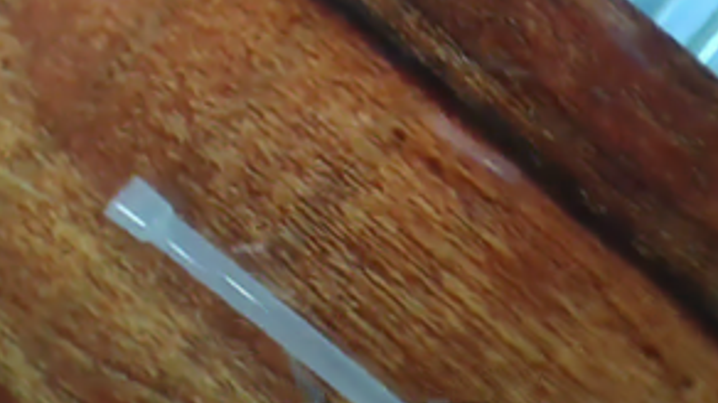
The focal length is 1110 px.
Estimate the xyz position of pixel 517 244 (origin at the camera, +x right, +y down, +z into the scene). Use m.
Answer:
(0.050, 0.014, 0.351)

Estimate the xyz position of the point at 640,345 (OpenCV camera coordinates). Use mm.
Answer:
(89, 45, 353)

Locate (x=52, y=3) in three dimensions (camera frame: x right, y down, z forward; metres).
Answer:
(-0.096, -0.062, 0.348)

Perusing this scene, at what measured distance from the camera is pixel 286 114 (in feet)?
1.145

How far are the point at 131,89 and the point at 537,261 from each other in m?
0.139

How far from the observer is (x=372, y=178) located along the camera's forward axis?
350 mm

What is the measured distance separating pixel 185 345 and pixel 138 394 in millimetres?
21

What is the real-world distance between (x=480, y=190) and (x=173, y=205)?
0.097m

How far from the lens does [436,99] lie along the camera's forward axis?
1.139 ft

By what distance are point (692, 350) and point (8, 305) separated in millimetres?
216

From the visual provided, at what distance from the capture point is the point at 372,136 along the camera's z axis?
1.144 feet

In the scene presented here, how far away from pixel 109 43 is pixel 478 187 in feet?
0.409

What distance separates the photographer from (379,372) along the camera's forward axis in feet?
1.169

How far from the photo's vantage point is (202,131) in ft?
1.151

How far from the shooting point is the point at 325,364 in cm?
35.7

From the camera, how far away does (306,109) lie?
34.9 cm

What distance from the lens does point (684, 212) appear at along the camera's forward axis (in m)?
0.348

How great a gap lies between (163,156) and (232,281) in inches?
1.78
